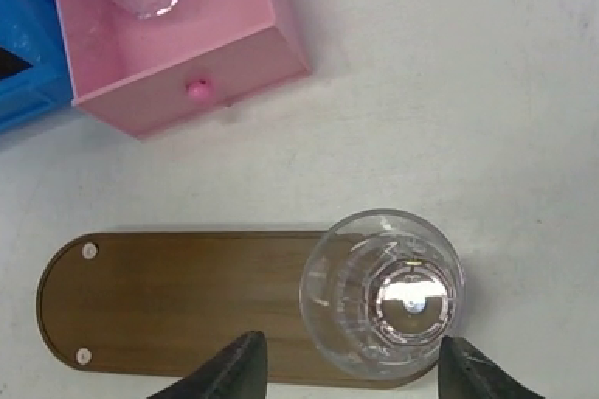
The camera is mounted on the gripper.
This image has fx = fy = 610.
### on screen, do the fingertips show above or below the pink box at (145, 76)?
Below

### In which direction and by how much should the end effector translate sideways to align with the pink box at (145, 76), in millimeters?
Left: 137 millimeters

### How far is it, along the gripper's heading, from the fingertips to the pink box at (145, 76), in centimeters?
26.8 centimeters

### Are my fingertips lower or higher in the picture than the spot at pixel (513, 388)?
Higher

